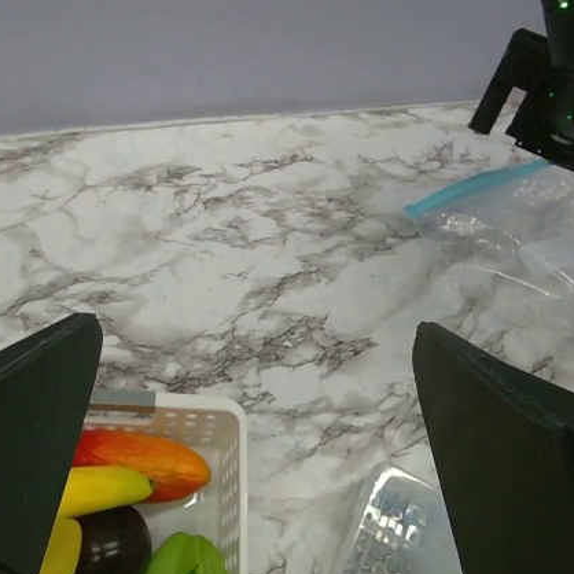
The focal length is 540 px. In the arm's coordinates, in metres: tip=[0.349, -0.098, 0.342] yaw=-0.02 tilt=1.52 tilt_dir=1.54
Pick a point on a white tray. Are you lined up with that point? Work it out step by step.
White tray: at (205, 423)
Spot straight below the gripper: (186, 533)
Error right in the image ≈ 0.007 m
Error up in the image ≈ 0.072 m
Image right, in the arm's axes = (cos(yaw), sin(yaw)) = (cos(-0.02), sin(-0.02)) = (1.000, -0.020)
Image up, in the arm's axes = (-sin(yaw), cos(yaw)) = (0.020, 1.000)
Move = error right · image right + error up · image up = 0.007 · (1.000, -0.020) + 0.072 · (0.020, 1.000) = (0.008, 0.072) m
New position = tip + move = (0.349, -0.098) + (0.008, 0.072) = (0.357, -0.026) m
Length of the move = √(0.008² + 0.072²) = 0.072 m
Lined up (within 0.02 m)? 0.072 ≥ 0.02, so no
